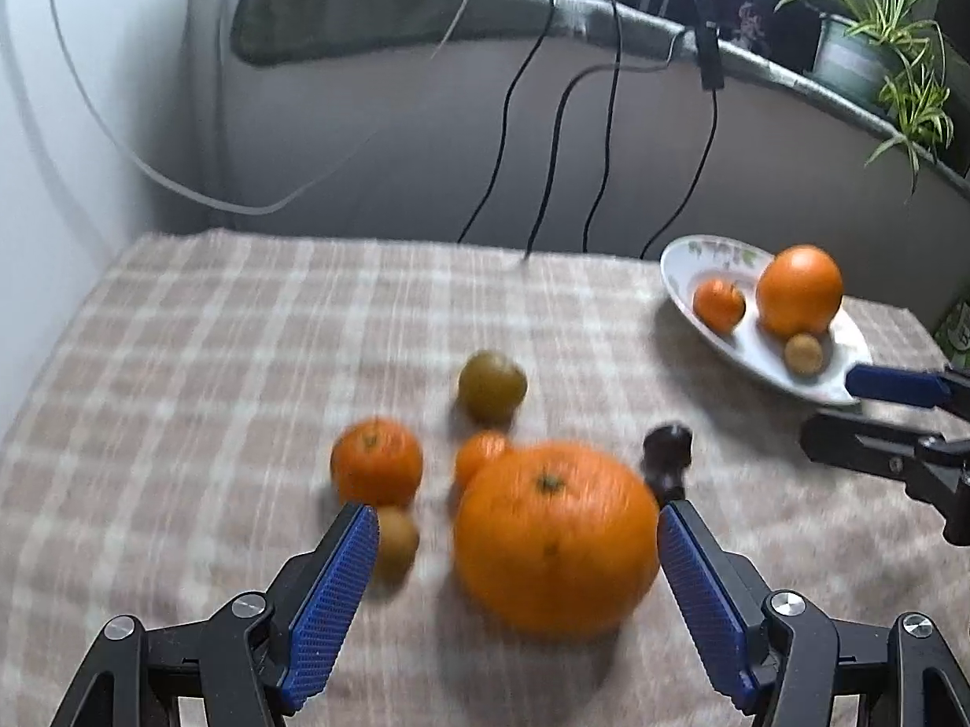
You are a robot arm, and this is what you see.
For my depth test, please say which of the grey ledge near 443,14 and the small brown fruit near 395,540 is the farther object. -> The grey ledge
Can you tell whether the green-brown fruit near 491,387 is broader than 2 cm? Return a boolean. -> True
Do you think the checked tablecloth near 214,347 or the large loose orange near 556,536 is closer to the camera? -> The large loose orange
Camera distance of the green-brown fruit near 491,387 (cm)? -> Around 22.2 cm
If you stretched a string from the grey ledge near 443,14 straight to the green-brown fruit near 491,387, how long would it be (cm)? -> Around 33.4 cm
